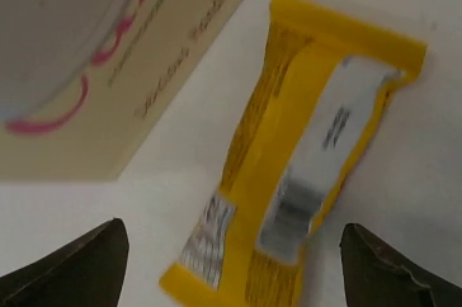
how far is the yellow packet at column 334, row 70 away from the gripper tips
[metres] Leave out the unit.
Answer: 0.070
